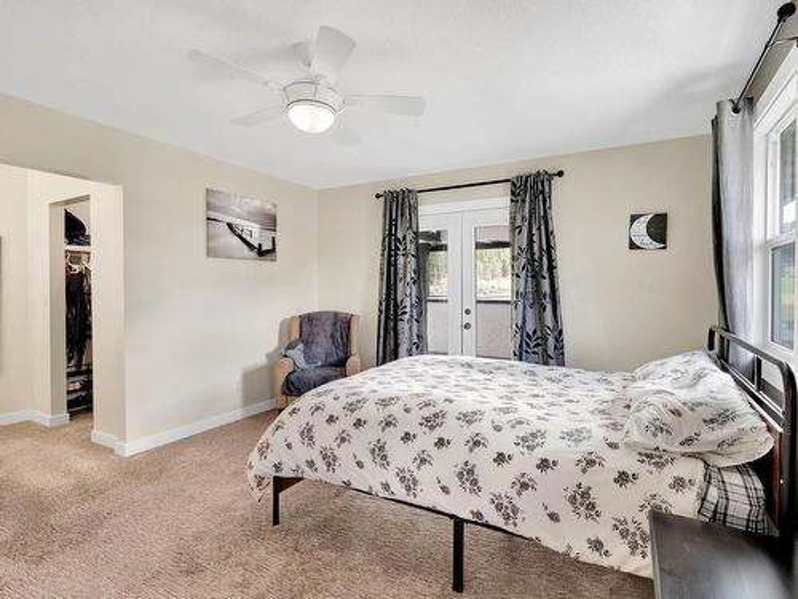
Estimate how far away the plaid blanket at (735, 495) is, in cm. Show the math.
Opposite edges: (697, 513), (767, 513)
Real size: about 23.0 cm
Size in the image = 767 - 697 = 70 px
Focal length: about 420 px
Depth = focal length * real size / size in the image = 420 * 23.0 / 70 = 138.0 cm
